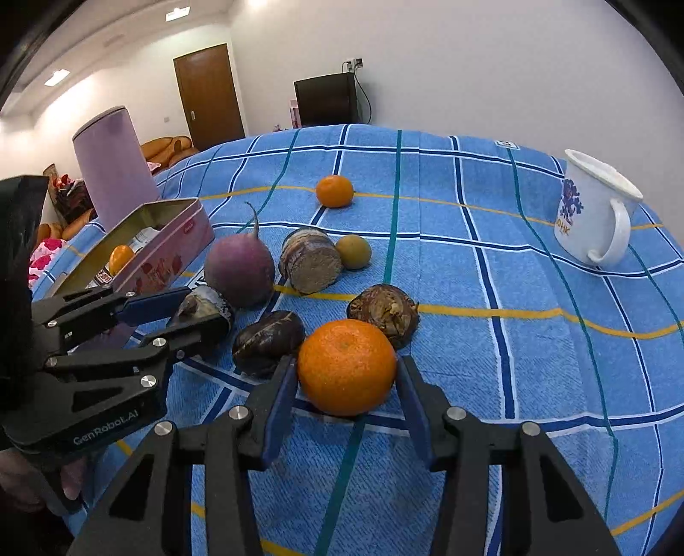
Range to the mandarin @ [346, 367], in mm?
~104 millimetres
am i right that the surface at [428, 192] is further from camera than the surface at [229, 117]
Nope
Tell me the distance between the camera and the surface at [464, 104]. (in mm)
~941 millimetres
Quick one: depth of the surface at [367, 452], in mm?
~107 millimetres
